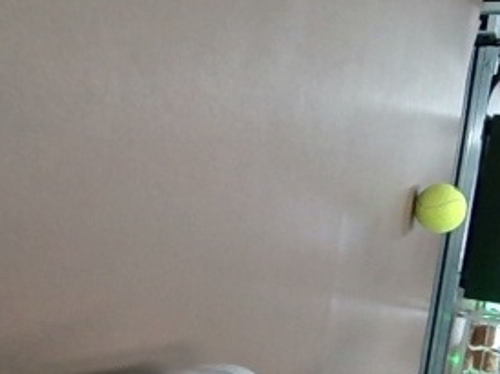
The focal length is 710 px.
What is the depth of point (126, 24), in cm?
25.9
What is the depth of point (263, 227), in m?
0.430
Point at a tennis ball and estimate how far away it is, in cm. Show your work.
Position in the image: (442, 207)
Opposite edges: (440, 185), (440, 232)
Span in pixels = 232 − 185 = 47 px
Actual span ≈ 6.4 cm
Distance from the camera = focal length × actual span ÷ span in pixels = 710 × 6.4 ÷ 47 = 96.7 cm
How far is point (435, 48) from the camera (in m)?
0.906
